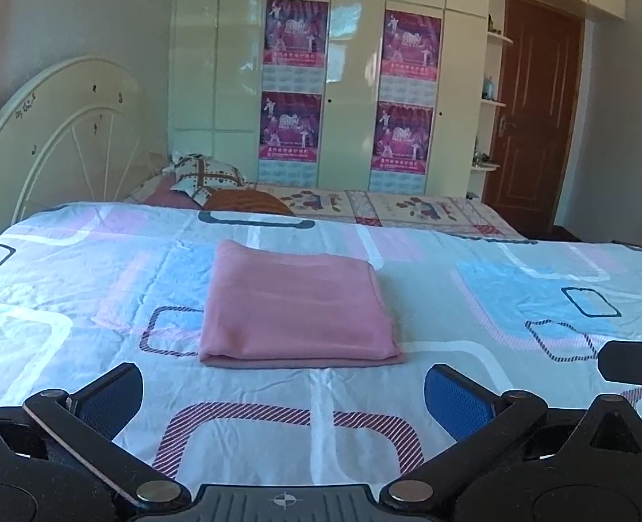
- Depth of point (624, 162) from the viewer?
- 2.69 m
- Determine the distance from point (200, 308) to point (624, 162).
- 3.40 m
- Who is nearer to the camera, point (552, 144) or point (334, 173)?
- point (334, 173)
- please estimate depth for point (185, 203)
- 1.68 m
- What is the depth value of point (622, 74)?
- 2.56 m
